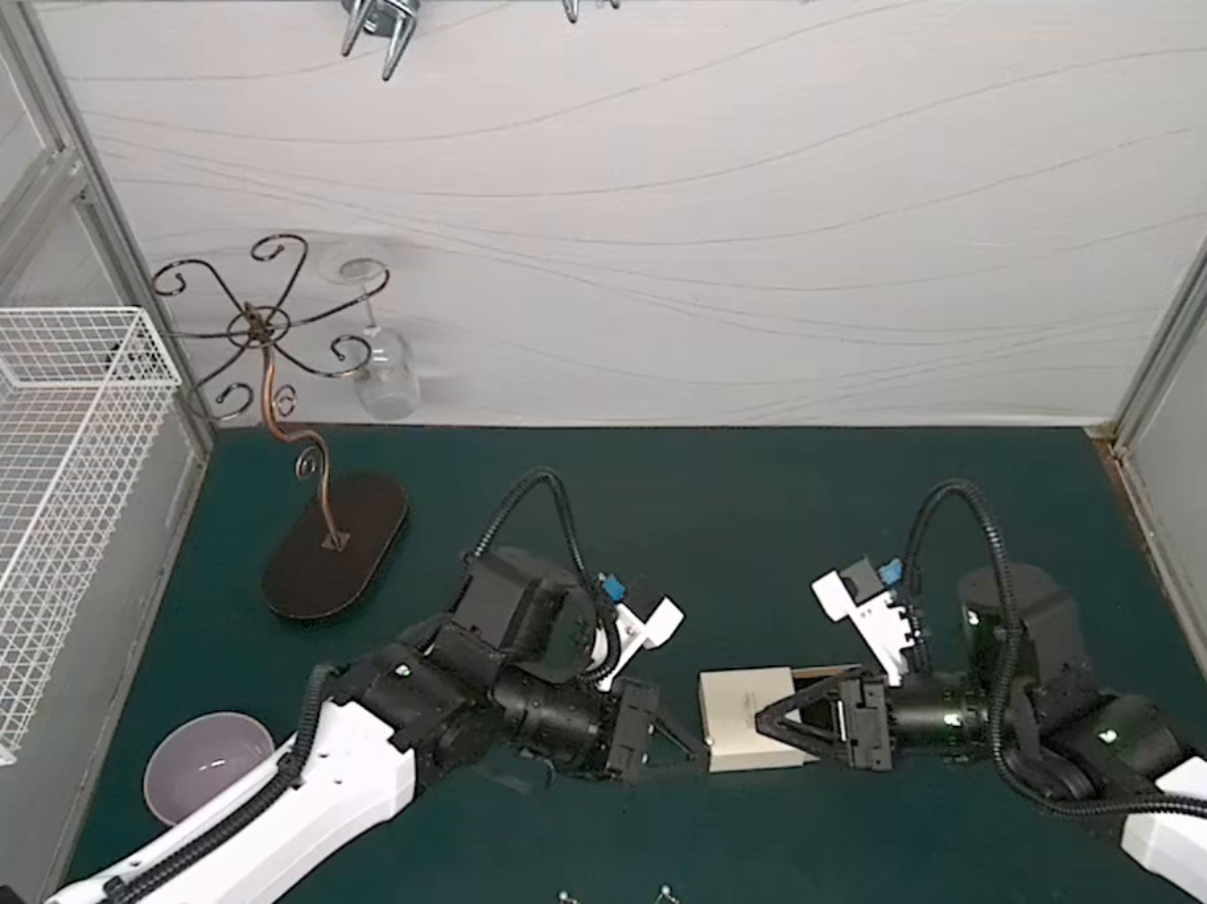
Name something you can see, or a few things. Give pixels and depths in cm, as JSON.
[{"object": "black metal jewelry stand", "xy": [312, 578], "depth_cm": 107.3}, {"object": "clear glass cup", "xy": [386, 383], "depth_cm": 101.7}]
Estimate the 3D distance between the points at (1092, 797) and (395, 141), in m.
0.84
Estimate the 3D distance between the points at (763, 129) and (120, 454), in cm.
66.0
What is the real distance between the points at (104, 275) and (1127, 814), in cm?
107.0
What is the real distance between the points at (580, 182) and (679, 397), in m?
0.31
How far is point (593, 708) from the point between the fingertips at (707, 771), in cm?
11.1
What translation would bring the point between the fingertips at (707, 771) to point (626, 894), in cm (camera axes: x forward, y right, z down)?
14.9, -6.0, 14.8
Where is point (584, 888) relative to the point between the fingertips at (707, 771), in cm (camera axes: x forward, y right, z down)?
15.0, -9.8, 14.3
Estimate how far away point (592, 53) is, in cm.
90.9
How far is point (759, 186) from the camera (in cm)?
101.5
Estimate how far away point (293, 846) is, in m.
0.49
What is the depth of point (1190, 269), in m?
1.10
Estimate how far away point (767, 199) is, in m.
1.01
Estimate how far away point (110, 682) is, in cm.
104.5
